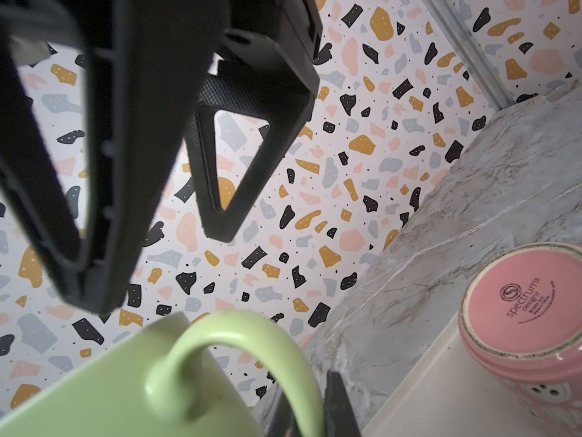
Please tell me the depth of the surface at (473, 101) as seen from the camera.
25.7 inches.

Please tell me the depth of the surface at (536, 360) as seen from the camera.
4.5 inches.

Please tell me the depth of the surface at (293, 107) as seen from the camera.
5.0 inches.

